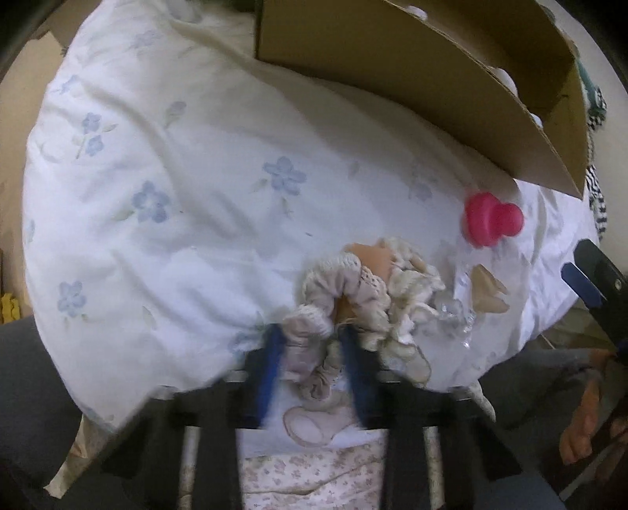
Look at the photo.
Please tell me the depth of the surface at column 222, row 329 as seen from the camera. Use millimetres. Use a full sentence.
From the lens, the surface at column 222, row 329 is about 115 mm away.
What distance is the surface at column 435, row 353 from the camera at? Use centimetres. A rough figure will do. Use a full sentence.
The range from the camera to the surface at column 435, row 353 is 16 cm.
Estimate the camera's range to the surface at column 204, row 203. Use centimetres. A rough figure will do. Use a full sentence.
The surface at column 204, row 203 has a depth from the camera of 11 cm.
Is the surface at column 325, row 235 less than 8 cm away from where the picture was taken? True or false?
false
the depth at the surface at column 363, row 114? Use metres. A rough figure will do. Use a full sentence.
The surface at column 363, row 114 has a depth from the camera of 0.12 m.
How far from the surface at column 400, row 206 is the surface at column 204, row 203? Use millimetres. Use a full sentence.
A string stretched from the surface at column 204, row 203 to the surface at column 400, row 206 would measure 114 mm.
